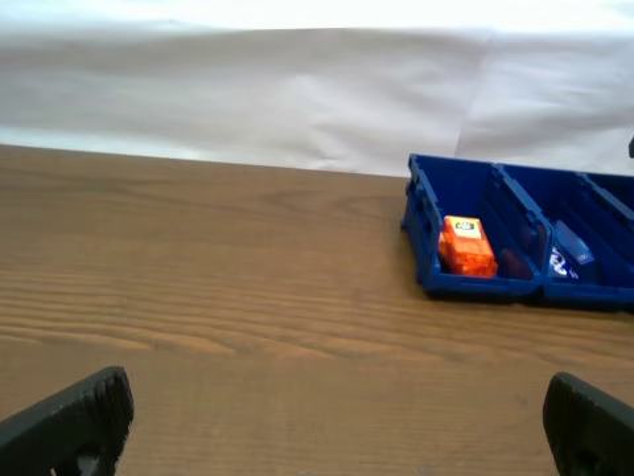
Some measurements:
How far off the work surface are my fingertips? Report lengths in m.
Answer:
I'd estimate 0.169 meters.
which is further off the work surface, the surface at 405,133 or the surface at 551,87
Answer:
The surface at 551,87 is higher.
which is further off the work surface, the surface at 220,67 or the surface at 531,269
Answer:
It's the surface at 220,67.
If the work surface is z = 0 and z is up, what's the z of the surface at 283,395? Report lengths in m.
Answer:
Its height is 0.000 meters.
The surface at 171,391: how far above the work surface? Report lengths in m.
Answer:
It's 0.000 meters up.
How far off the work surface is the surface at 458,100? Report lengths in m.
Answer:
It's 0.120 meters up.
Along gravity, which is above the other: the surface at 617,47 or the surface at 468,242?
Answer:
It's the surface at 617,47.
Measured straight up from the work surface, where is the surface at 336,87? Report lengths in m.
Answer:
Its height is 0.120 meters.
